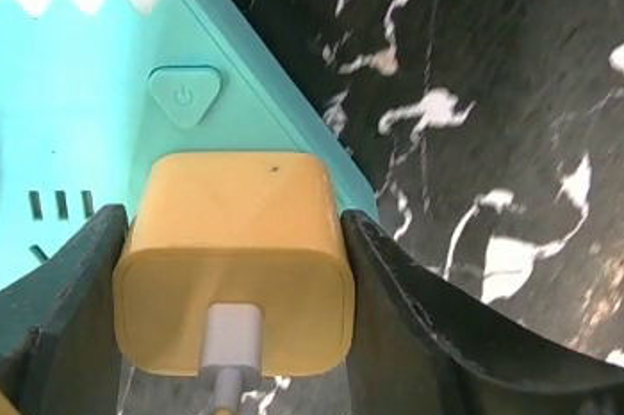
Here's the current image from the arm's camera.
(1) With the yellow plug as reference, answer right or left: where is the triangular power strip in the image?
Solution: left
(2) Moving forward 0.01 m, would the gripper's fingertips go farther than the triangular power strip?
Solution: no
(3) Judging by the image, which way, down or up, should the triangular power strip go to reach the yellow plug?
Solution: down
